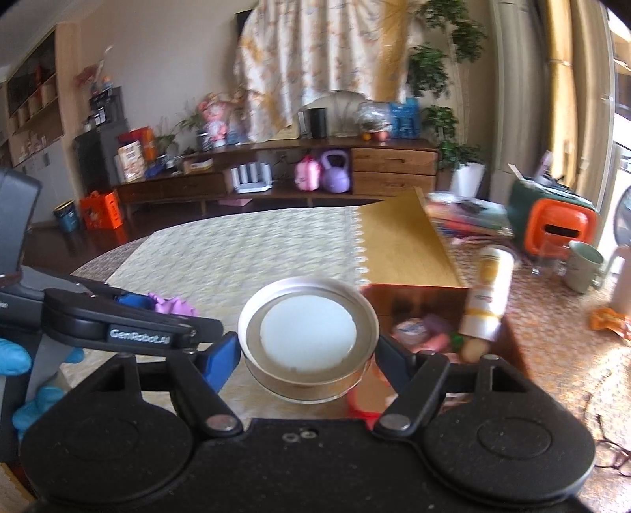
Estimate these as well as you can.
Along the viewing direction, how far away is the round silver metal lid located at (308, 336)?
135 mm
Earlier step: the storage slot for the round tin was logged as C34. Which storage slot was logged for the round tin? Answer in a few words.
Slot C34
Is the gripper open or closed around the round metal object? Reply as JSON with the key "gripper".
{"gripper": "closed"}
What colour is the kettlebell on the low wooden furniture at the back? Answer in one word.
Purple
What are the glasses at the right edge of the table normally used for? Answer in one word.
Seeing
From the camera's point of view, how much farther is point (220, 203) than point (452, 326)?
1773 mm
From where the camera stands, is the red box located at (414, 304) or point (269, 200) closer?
The red box located at (414, 304)
